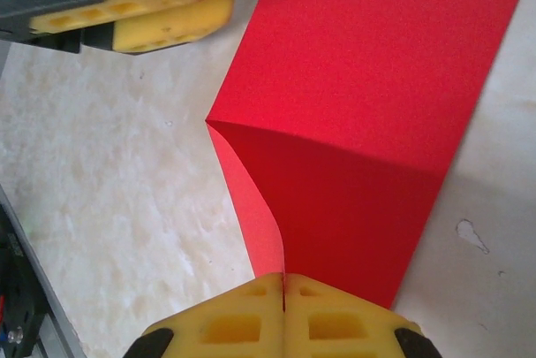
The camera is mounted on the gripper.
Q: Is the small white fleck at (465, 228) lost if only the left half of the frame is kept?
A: yes
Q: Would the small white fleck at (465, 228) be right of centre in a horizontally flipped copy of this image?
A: no
